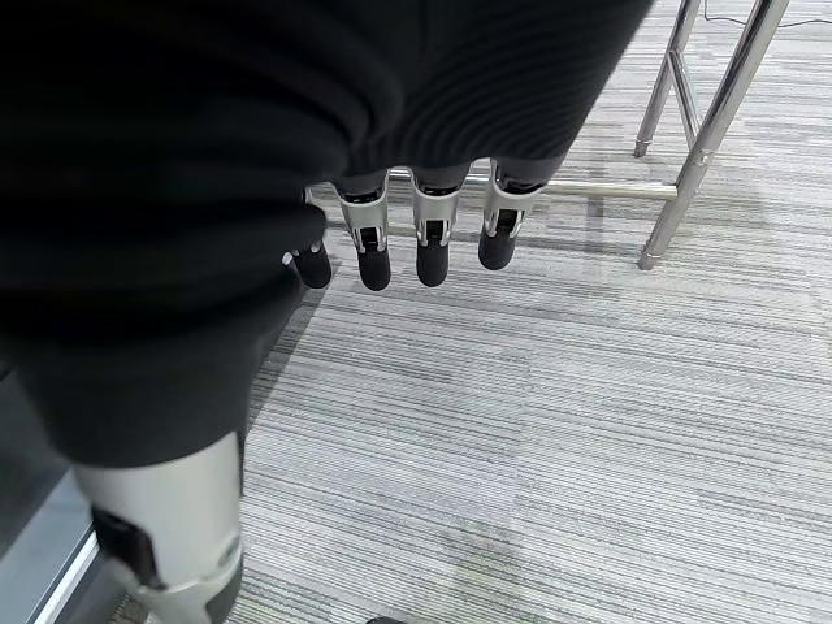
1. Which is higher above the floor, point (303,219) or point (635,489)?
point (303,219)
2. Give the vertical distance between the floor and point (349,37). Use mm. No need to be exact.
591 mm
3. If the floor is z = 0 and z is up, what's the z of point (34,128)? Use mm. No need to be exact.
590 mm
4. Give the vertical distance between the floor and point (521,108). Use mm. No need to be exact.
573 mm
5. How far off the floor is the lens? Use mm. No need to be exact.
607 mm
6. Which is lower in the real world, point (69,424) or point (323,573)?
point (323,573)
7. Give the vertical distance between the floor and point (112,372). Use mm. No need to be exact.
568 mm
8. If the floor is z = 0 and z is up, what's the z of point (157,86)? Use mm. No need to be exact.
592 mm
